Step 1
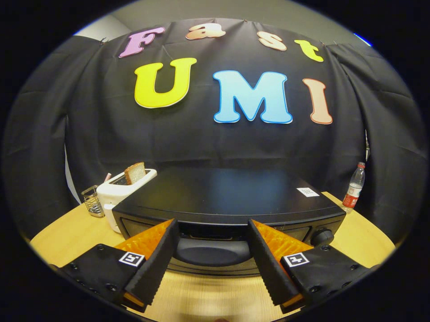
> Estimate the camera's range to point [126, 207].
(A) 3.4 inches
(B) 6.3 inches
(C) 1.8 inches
(B)
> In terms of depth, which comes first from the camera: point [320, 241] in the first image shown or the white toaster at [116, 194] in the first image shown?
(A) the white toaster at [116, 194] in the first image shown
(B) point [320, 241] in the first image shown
(B)
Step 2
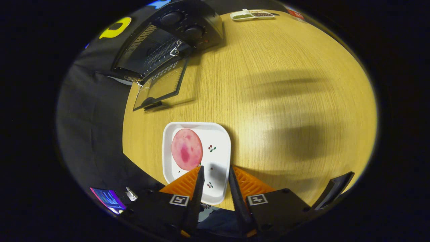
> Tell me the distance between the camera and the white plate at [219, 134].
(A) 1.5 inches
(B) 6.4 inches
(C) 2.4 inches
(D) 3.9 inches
(B)
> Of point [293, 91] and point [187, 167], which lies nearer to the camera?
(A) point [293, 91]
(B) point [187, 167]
(A)
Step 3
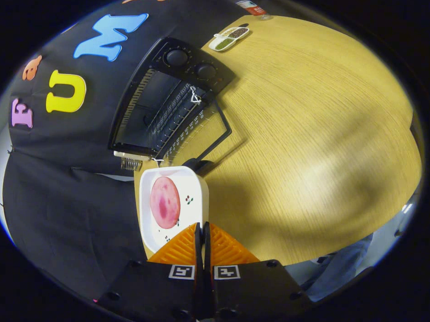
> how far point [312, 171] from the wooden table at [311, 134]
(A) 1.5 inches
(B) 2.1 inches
(B)
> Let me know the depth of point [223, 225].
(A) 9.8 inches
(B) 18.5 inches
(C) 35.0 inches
(A)
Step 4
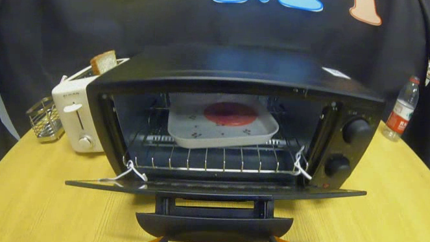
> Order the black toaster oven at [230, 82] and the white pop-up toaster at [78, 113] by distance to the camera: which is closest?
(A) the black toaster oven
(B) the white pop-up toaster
(A)
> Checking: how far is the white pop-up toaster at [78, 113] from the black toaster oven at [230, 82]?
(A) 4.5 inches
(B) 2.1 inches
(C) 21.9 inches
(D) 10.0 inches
(D)
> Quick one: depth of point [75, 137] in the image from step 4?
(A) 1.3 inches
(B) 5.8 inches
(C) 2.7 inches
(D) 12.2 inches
(D)
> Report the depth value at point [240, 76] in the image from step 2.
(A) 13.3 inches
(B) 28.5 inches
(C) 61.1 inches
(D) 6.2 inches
(D)
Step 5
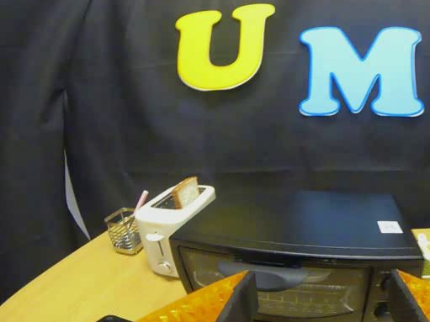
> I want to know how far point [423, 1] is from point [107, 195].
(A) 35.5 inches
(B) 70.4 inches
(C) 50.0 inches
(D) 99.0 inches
(C)
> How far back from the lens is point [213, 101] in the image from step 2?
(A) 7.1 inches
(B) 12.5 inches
(A)
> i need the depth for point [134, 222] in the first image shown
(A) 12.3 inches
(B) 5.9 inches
(B)
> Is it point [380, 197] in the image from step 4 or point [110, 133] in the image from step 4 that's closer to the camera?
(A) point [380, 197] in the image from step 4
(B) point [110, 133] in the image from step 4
(B)
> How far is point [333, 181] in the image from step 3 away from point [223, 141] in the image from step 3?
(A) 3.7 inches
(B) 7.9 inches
(B)
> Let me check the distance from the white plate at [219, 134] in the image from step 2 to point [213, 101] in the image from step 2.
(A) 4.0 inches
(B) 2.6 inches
(B)
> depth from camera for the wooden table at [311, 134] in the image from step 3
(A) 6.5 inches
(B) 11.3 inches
(A)
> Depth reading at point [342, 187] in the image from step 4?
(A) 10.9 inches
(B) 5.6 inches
(A)
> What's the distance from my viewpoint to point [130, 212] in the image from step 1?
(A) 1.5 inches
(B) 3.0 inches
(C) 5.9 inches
(C)
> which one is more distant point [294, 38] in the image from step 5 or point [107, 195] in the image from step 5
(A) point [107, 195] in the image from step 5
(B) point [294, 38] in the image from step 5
(A)
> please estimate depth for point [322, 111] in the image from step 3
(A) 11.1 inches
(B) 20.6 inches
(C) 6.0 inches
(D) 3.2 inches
(C)
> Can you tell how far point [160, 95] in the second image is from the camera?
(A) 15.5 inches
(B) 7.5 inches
(B)
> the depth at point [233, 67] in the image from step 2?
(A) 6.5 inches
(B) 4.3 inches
(A)
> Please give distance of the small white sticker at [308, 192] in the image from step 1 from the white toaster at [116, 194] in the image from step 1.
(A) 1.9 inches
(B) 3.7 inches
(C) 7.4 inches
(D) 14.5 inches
(D)
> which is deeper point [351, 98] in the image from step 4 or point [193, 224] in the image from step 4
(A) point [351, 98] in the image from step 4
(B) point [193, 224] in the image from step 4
(A)
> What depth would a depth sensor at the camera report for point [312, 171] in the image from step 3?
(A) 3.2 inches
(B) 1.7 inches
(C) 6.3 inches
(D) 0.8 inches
(C)
